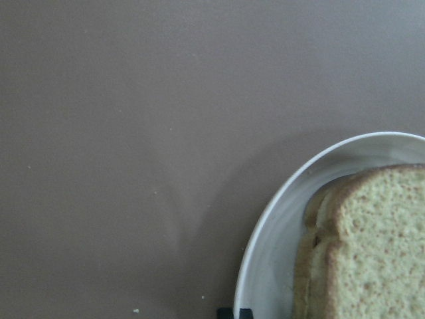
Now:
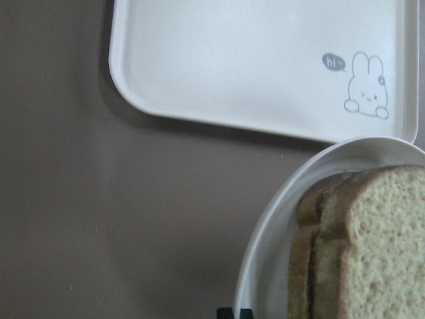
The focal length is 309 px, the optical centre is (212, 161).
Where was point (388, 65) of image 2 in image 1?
out of view
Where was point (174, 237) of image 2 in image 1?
[131, 125]
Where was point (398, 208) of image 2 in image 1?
moved
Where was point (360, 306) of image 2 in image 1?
moved
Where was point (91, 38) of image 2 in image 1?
out of view
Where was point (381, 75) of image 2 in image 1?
out of view
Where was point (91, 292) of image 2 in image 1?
[37, 215]
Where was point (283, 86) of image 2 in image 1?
out of view
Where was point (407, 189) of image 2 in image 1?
moved
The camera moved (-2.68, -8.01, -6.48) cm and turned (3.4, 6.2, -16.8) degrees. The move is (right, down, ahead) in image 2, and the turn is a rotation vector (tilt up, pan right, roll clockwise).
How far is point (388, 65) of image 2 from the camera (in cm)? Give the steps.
In image 1: out of view, so can't triangulate
Estimated depth ≈ 31.6 cm
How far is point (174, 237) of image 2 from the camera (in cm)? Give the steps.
In image 1: (131, 125)
Lens distortion: small
Corrected for the turn = (131, 125) rotated by (-3.4, -6.2, 16.8) degrees = (107, 115)
Parallax in y = 115 - 237 = -122 px
Pixels from centre = 115 - 161 = -46 px
Depth = (focal length · move down - pixels from centre · move ahead) / parallax = (309 · (-8.01) - (-46) · (-6.48)) / (-122) = (-2475.09 - 298.08) / (-122) = -2773.17 / (-122) = 22.7 cm
